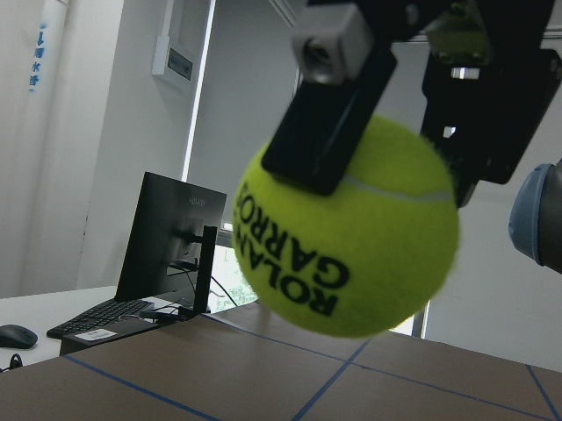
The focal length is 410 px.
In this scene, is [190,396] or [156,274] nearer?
[190,396]

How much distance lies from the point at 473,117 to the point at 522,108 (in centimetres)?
1.6

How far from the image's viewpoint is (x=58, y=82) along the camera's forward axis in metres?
2.181

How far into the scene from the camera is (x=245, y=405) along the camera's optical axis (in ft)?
2.029

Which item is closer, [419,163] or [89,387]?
[419,163]

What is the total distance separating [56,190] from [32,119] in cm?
39.3

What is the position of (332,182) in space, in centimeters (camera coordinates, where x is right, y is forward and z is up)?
(1.2, 9.7, 0.7)

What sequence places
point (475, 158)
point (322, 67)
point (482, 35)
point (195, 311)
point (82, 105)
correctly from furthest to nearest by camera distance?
point (82, 105) → point (195, 311) → point (475, 158) → point (482, 35) → point (322, 67)

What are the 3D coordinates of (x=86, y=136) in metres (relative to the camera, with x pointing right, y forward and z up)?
(-1.012, 2.119, 0.395)

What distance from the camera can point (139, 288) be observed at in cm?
99.8

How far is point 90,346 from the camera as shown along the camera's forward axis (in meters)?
0.833

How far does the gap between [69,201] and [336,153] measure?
2333 millimetres

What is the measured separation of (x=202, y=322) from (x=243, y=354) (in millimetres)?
209

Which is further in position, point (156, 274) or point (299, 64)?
point (156, 274)

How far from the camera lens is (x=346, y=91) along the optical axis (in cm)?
9.6

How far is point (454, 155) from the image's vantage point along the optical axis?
6.18 inches

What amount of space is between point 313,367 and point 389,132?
2.598 feet

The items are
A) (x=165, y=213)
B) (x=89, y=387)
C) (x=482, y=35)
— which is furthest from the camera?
(x=165, y=213)

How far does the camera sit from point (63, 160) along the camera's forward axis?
2.160 metres

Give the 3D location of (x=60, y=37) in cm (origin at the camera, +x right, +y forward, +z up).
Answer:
(-117.8, 216.6, 93.5)

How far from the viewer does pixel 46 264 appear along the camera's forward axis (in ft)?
7.136

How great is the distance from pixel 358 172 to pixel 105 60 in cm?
232.8

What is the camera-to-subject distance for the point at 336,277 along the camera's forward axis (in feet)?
0.314
